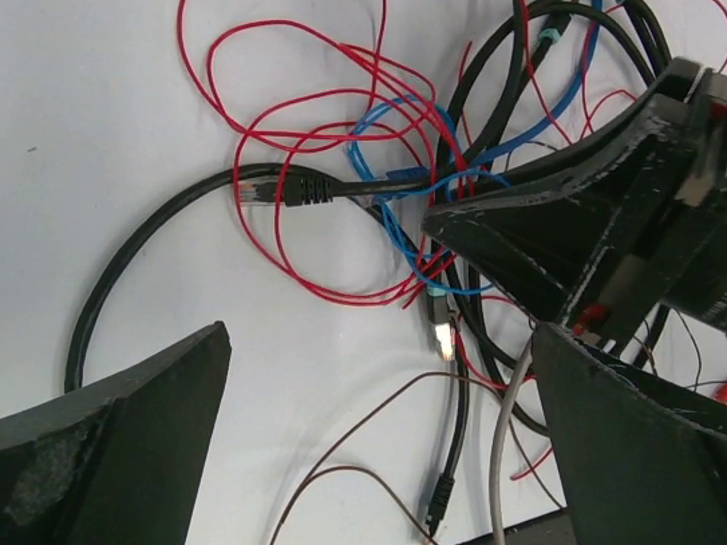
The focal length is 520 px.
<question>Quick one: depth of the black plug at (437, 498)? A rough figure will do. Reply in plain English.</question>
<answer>The black plug at (437, 498) lies at roughly 11 in from the camera.</answer>
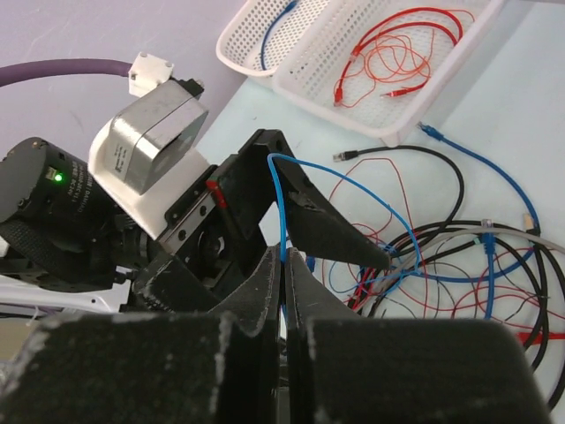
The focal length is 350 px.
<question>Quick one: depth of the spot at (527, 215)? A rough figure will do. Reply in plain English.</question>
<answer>The spot at (527, 215) lies at roughly 17 in from the camera.</answer>
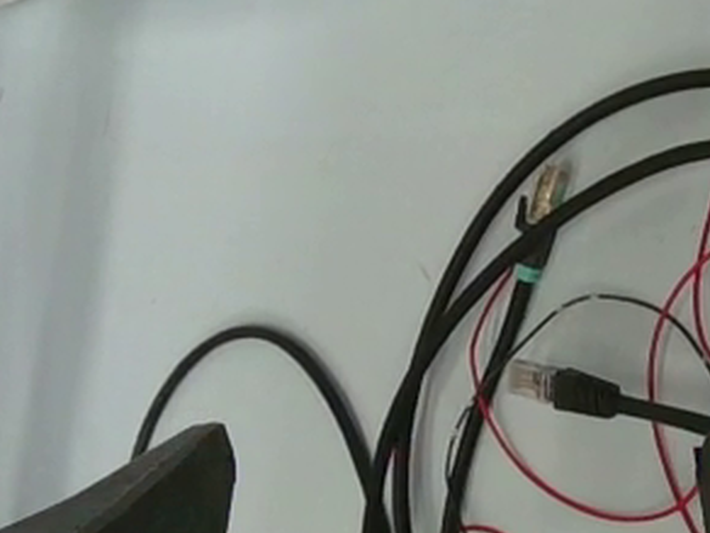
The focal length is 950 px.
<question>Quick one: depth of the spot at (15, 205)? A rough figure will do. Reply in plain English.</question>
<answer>The spot at (15, 205) lies at roughly 25 in from the camera.</answer>
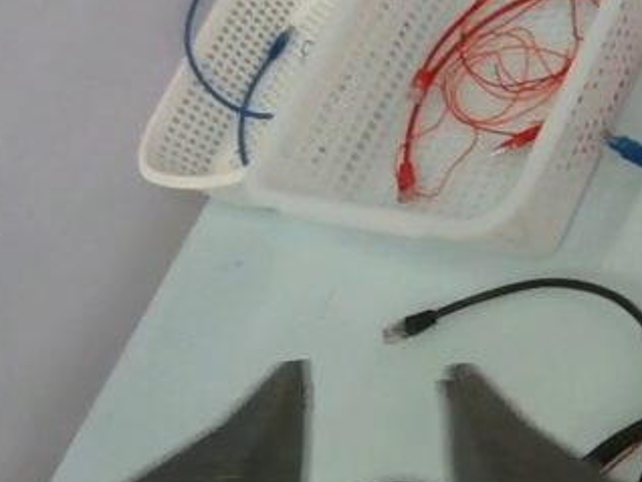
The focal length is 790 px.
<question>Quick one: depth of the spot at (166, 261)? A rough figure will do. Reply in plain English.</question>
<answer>The spot at (166, 261) lies at roughly 35 in from the camera.</answer>
